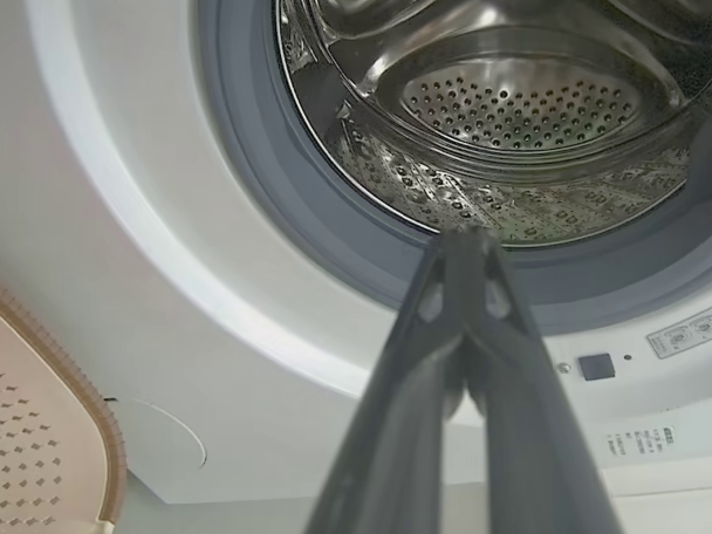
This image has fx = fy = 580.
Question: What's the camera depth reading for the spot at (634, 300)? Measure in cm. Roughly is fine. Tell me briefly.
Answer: Somewhere near 35 cm.

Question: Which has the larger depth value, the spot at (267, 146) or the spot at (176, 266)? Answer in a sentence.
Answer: It would be the spot at (176, 266).

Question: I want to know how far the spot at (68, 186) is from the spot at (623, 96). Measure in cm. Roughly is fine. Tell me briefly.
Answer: About 58 cm, straight-line.

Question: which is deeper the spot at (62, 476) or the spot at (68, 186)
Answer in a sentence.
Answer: The spot at (62, 476) is further away.

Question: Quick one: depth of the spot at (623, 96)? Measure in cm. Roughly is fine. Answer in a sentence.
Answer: It's about 65 cm away.

